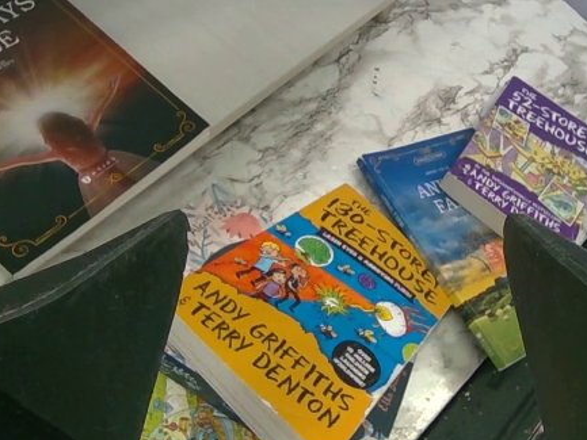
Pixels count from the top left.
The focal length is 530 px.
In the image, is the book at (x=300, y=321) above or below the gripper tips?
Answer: In the image, the book at (x=300, y=321) is below the gripper tips.
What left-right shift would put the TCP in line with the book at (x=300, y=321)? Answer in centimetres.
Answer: The lateral offset of the book at (x=300, y=321) from the gripper fingertips is 3 centimetres left.
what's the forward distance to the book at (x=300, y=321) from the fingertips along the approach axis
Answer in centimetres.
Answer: Along where the gripper points, the separation between its tips and the book at (x=300, y=321) is 5 centimetres.
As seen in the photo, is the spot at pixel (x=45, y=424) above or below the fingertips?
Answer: In the photo, the spot at pixel (x=45, y=424) is below the fingertips.
